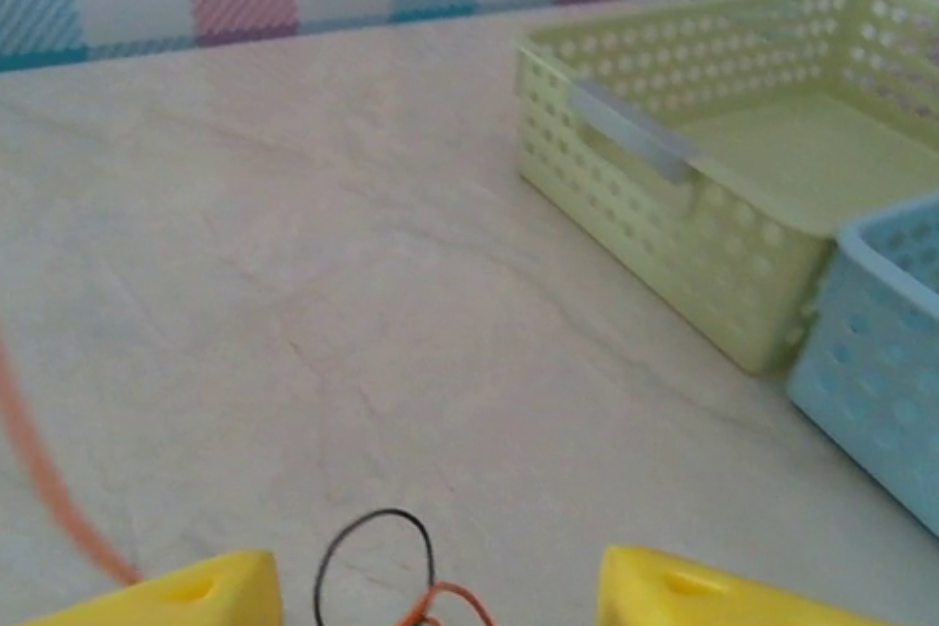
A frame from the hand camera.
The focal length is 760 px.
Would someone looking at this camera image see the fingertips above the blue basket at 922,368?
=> No.
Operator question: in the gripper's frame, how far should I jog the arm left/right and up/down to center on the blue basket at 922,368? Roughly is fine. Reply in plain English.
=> The alignment correction needed for the blue basket at 922,368 in gripper coordinates is 16cm right and 5cm down.
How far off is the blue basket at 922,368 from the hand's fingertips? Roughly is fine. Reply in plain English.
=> From the fingertips, the distance to the blue basket at 922,368 comes to 22cm.
